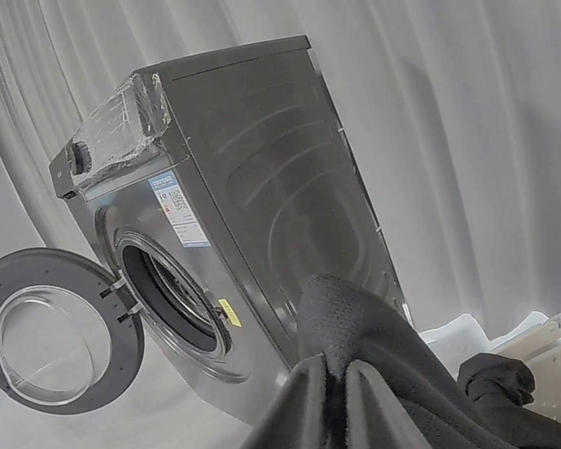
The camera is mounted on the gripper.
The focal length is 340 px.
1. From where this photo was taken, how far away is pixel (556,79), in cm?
Close to 39.5 cm.
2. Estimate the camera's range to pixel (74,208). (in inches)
I'd say 30.4 in.
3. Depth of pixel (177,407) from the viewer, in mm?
Pixel (177,407) sits about 1071 mm away.
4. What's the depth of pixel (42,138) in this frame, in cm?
About 192.0 cm.
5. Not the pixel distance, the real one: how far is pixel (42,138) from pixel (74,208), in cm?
I'd say 163.1 cm.
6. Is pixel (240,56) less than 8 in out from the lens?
no
